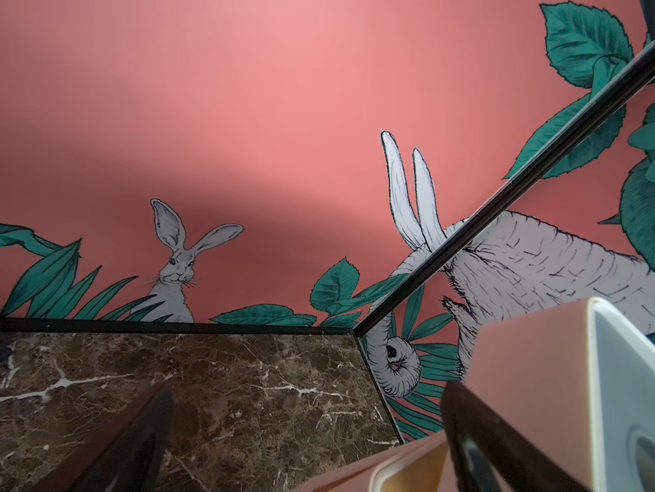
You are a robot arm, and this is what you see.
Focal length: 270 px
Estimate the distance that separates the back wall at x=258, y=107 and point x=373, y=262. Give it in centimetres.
About 50.4 centimetres

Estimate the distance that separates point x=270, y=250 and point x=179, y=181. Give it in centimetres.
About 23.5 centimetres

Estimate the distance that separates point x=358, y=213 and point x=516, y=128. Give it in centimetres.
About 38.2 centimetres

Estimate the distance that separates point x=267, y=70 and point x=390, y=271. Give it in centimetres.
About 61.9 centimetres

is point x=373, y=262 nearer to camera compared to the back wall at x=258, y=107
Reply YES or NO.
NO

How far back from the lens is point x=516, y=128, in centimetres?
About 63.3 centimetres

